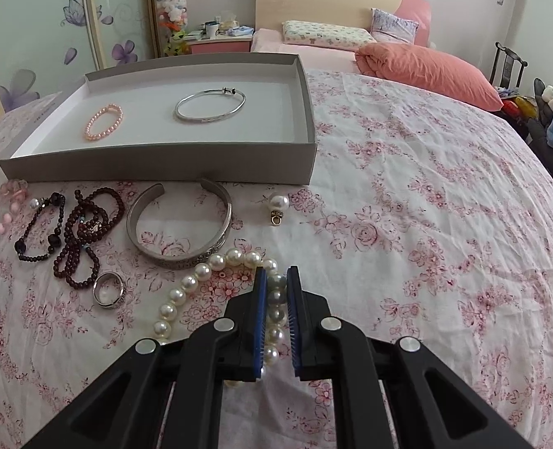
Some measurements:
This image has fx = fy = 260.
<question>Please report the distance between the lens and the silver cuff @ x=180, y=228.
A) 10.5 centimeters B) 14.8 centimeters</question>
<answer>B) 14.8 centimeters</answer>
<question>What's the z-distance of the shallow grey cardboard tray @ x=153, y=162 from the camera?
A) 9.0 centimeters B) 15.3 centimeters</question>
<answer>B) 15.3 centimeters</answer>
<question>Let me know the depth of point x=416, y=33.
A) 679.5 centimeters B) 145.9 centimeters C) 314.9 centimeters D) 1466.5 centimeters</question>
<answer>B) 145.9 centimeters</answer>
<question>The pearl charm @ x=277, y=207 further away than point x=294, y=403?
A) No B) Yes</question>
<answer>B) Yes</answer>
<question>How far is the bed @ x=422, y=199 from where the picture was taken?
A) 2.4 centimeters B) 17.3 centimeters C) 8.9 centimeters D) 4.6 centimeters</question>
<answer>B) 17.3 centimeters</answer>
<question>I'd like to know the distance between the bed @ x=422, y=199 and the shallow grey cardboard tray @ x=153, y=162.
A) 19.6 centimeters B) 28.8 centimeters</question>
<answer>A) 19.6 centimeters</answer>
